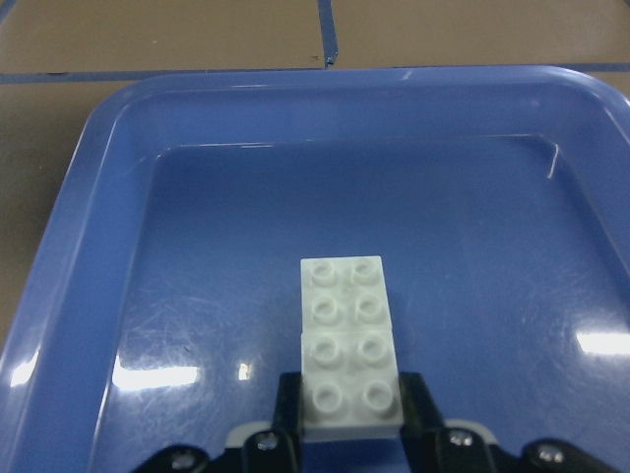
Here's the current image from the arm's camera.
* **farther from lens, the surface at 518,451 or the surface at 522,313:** surface at 522,313
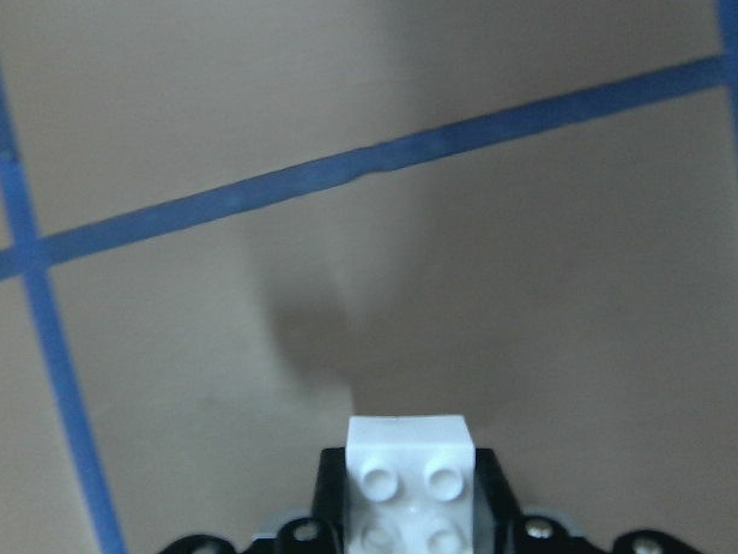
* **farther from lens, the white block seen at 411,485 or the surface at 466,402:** surface at 466,402
